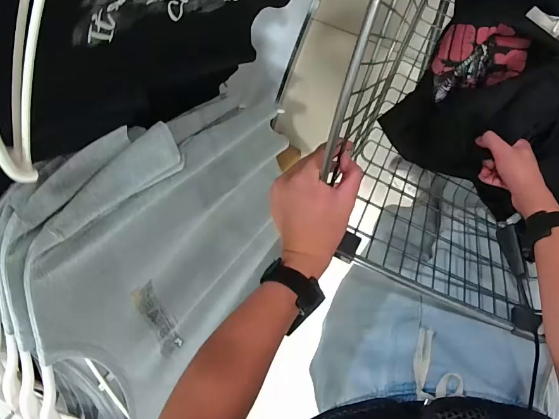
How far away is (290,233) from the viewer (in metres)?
0.412

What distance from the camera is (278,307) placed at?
36.9 centimetres

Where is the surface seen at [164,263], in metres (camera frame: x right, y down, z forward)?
(-0.201, 0.091, 0.643)

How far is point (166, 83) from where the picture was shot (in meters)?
0.616

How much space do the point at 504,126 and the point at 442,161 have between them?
113 millimetres

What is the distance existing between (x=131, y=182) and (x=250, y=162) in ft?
1.229

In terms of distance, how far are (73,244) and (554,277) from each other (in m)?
0.594

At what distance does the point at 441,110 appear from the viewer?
0.520 metres

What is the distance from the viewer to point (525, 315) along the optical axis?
41.9cm

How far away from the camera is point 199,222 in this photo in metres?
0.726

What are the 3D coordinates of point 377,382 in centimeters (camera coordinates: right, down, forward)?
(11.3, 22.5, 45.8)

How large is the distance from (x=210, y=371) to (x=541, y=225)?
38.7cm

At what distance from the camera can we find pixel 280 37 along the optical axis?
1.078 meters

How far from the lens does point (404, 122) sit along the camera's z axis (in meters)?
0.582

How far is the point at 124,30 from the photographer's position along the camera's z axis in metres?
0.435

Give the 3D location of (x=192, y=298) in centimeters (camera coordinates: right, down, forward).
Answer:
(-16.8, 16.3, 70.6)
